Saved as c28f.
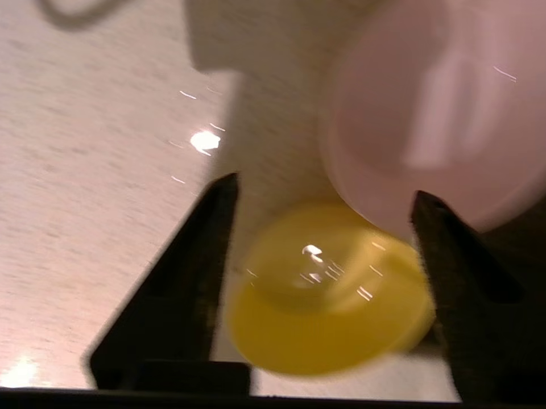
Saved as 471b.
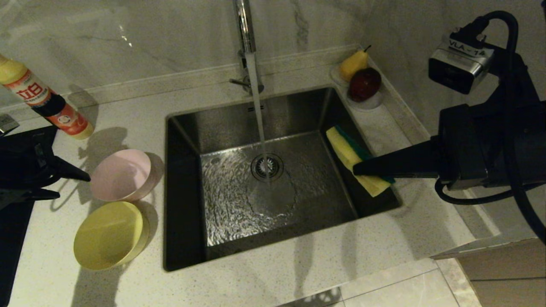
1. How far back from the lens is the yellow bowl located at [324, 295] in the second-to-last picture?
About 25.8 cm
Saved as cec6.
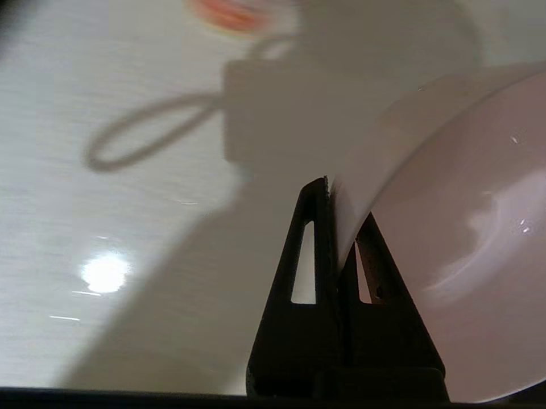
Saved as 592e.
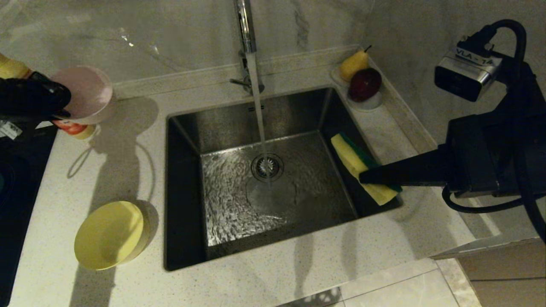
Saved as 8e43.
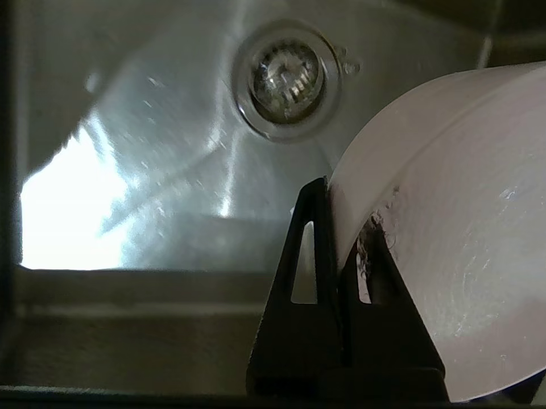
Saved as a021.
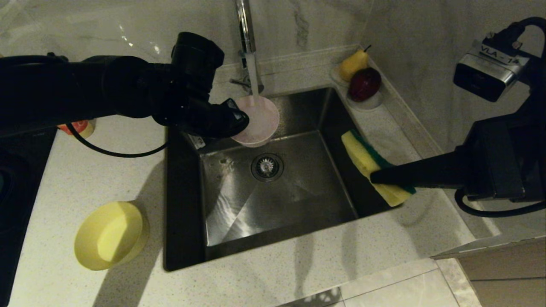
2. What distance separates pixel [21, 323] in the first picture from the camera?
About 24.6 cm
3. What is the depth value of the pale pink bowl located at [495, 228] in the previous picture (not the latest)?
About 15.1 cm
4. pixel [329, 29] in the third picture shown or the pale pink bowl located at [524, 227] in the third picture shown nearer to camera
The pale pink bowl located at [524, 227] in the third picture shown
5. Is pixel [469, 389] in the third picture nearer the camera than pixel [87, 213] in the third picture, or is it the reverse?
Pixel [469, 389] in the third picture
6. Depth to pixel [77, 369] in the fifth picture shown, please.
About 32.5 cm
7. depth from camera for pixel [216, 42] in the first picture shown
About 18.5 cm
